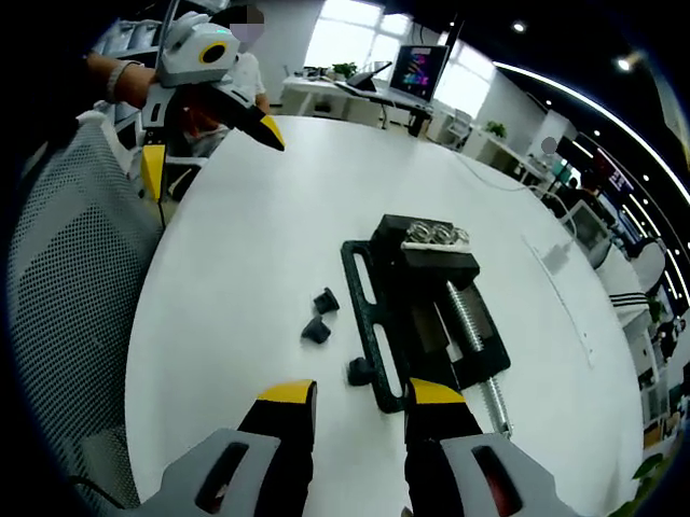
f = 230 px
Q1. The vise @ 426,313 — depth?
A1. 6.1 inches

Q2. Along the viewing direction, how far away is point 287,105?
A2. 84.3 inches

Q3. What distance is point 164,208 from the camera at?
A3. 38.9 inches

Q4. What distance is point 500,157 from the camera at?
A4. 109.7 inches

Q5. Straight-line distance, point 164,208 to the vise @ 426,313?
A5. 60.4 inches

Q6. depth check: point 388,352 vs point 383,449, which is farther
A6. point 388,352

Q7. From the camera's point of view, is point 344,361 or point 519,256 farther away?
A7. point 519,256

